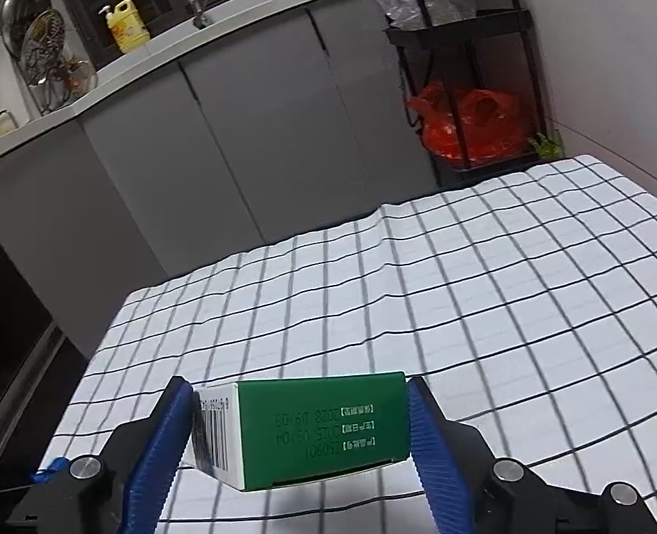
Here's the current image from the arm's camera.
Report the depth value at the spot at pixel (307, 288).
43 centimeters.
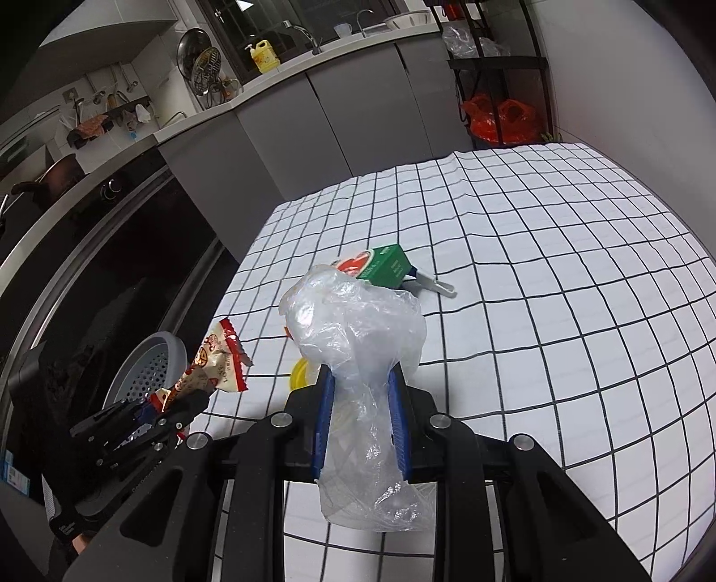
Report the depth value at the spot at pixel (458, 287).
24 centimeters.
